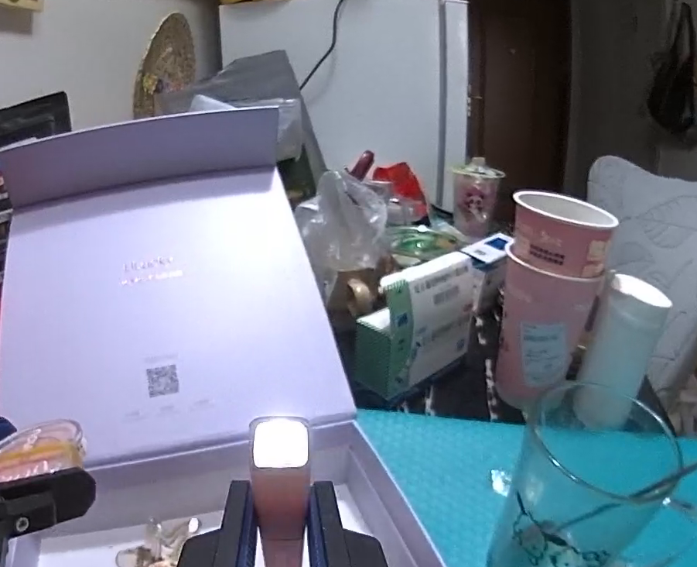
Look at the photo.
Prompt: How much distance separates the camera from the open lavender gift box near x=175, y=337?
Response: Looks like 28.2 cm.

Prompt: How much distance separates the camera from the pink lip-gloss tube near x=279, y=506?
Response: Looks like 10.4 cm.

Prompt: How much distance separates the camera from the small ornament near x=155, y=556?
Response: Looks like 20.2 cm.

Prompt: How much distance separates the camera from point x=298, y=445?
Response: Looks like 10.5 cm.

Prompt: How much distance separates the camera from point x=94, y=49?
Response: Looks like 63.7 cm.

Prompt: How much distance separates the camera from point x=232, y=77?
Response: Looks like 53.7 cm.

